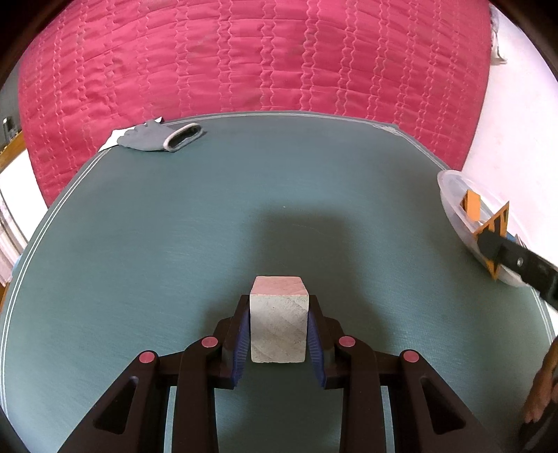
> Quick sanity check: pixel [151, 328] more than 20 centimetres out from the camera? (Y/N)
N
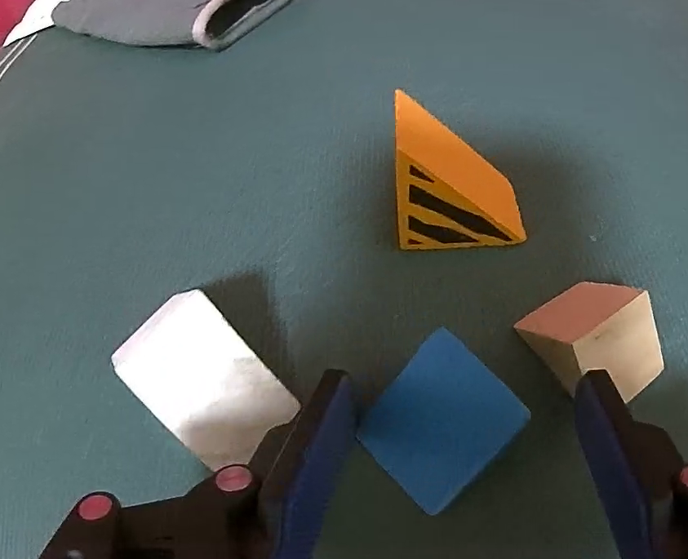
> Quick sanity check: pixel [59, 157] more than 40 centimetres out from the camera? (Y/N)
N
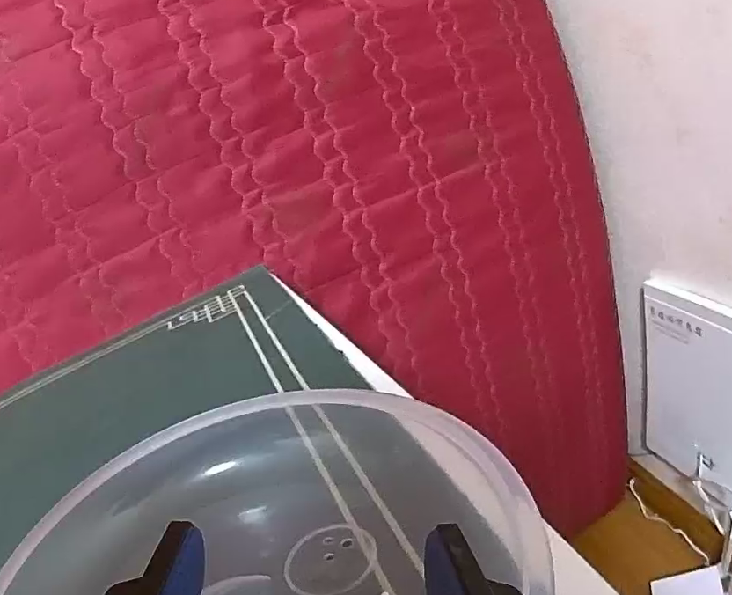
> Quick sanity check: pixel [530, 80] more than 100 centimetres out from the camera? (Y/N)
N
